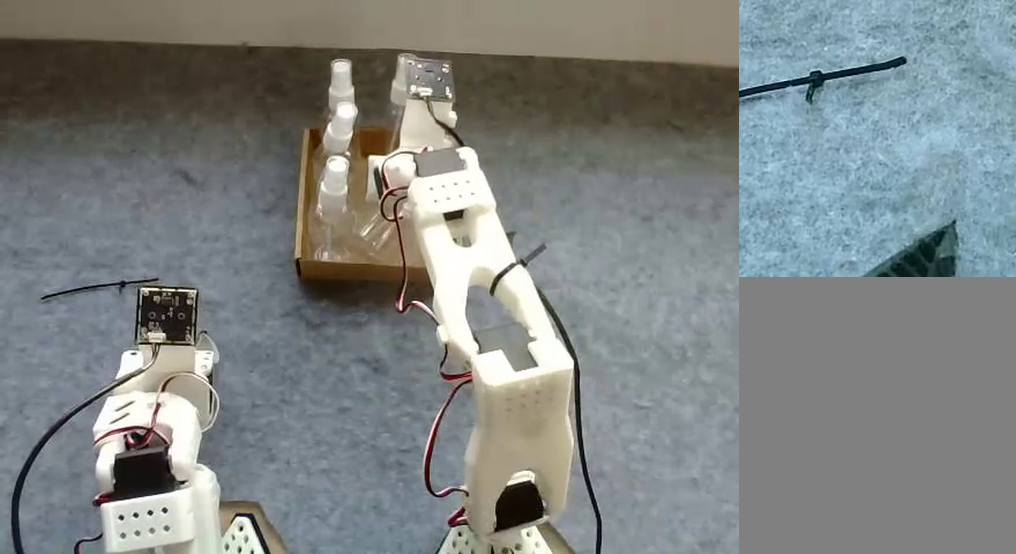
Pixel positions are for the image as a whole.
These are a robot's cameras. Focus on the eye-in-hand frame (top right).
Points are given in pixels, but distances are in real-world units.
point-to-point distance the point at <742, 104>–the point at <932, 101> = 0.074 metres
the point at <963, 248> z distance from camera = 0.163 metres
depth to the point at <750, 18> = 0.233 metres
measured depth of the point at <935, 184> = 0.175 metres
